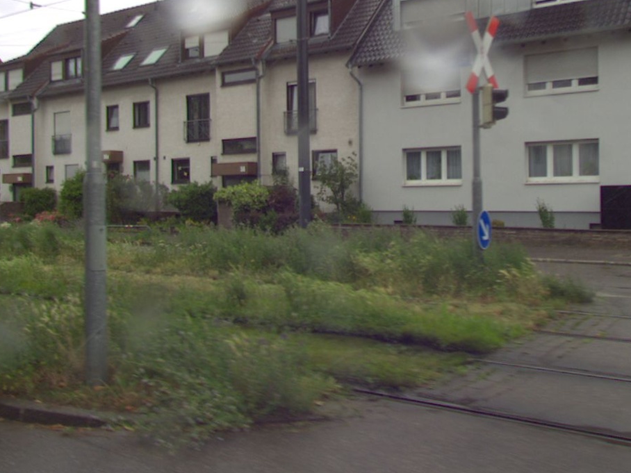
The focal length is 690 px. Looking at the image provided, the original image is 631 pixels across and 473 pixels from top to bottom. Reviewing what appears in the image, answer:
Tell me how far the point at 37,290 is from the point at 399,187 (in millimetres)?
15780

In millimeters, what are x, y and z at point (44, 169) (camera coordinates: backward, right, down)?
(-37491, -14626, -3503)

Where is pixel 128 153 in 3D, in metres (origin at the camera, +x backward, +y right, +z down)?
(-33.38, -8.98, -3.88)

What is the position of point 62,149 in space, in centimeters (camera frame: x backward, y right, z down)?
(-3651, -1333, -446)

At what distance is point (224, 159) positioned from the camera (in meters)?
28.9

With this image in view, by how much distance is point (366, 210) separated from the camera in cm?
2559

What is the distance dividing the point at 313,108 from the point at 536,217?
9.77 metres

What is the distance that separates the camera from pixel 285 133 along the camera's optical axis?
2773 centimetres

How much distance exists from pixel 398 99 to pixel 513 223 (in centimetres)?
597

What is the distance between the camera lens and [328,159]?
2900 cm

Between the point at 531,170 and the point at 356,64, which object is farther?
the point at 356,64

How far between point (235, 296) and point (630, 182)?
14.5 m

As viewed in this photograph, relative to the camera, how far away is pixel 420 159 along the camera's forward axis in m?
24.5

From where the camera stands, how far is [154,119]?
32.3m

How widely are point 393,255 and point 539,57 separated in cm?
1302

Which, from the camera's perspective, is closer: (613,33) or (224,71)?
(613,33)

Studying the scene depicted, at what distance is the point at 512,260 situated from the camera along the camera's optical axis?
34.2ft

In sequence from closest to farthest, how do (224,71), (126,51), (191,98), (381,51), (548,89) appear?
1. (548,89)
2. (381,51)
3. (224,71)
4. (191,98)
5. (126,51)

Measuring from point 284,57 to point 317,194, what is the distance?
217 inches

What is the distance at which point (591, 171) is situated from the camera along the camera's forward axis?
69.7 feet

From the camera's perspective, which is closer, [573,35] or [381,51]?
[573,35]

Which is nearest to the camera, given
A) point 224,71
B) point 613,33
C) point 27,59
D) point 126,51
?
point 613,33

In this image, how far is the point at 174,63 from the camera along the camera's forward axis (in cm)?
3206
